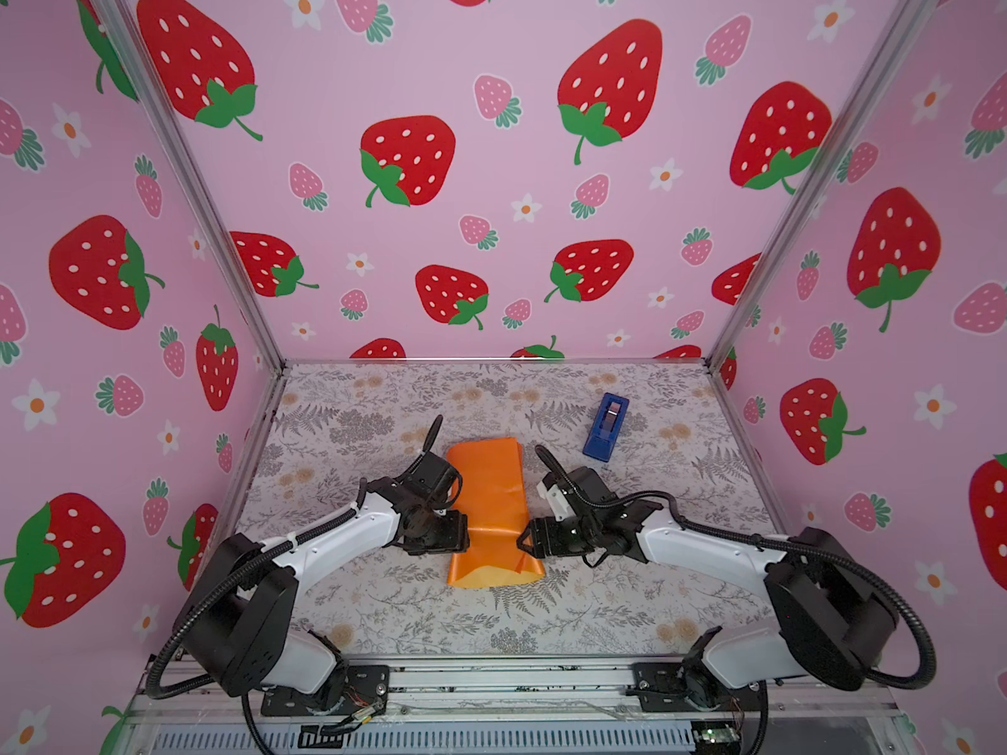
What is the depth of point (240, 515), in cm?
96.5
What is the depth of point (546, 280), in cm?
109.4
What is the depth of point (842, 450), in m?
0.845
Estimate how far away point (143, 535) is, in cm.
77.8
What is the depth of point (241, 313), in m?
1.110
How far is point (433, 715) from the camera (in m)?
0.738
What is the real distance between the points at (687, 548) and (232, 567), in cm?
51.4
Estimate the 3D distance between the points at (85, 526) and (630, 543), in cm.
78.0
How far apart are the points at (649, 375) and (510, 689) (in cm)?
82.2
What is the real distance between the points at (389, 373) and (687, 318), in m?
0.784
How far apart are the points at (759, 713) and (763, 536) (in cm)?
41.0
